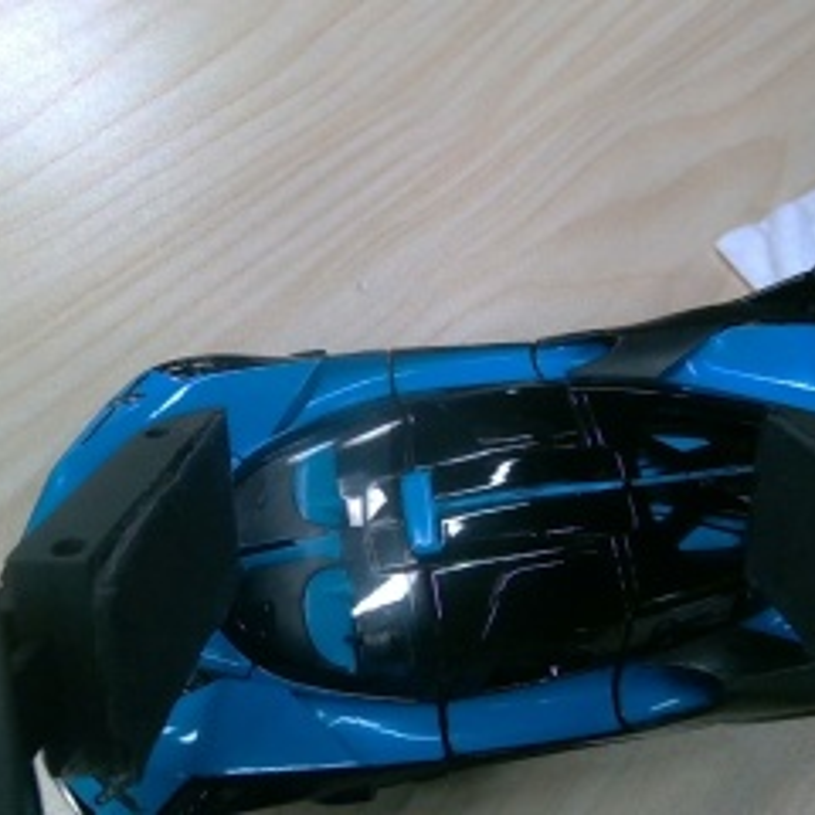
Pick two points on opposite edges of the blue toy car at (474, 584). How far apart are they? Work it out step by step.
Physical size ≈ 6.2 cm
Opposite edges: (442, 348), (499, 758)
Size in pixels = √((499 − 442)² + (758 − 348)²) = 414 px
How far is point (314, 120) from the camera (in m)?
0.176
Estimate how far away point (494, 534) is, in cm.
9.8
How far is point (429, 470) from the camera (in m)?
0.103
